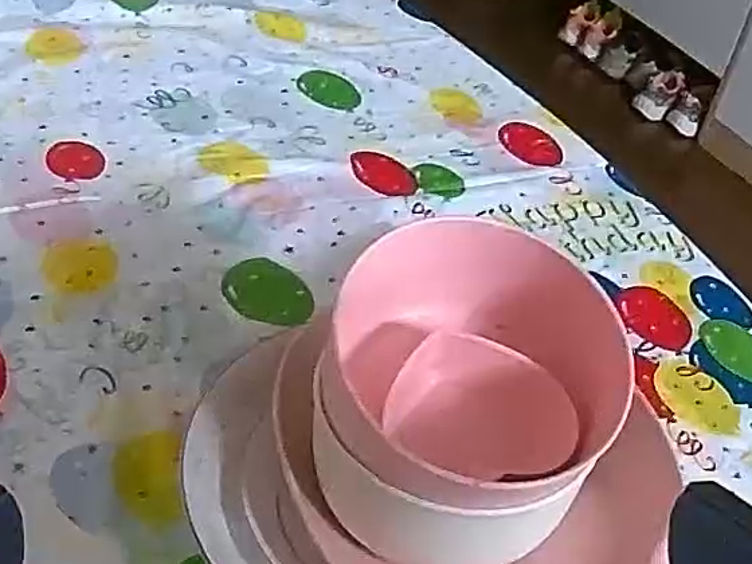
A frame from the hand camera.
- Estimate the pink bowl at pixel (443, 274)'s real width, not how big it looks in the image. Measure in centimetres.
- around 11.4 centimetres
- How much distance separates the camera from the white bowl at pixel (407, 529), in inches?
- around 13.8 inches
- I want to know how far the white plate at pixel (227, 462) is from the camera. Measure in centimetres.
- around 40.0 centimetres
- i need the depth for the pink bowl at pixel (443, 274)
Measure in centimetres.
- around 39.2 centimetres
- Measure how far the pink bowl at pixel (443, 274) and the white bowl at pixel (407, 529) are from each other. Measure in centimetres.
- around 10.1 centimetres
